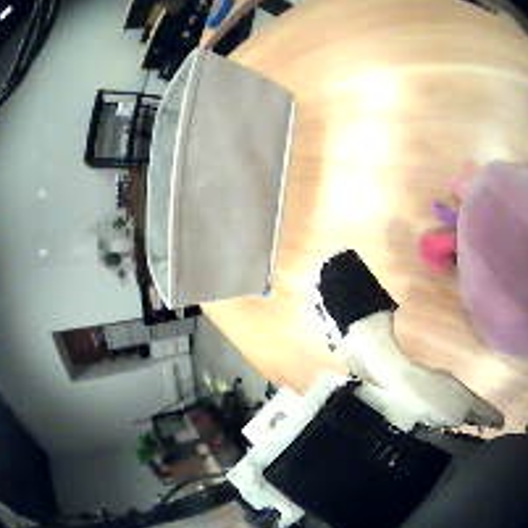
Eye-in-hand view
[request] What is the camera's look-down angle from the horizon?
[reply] 39 deg
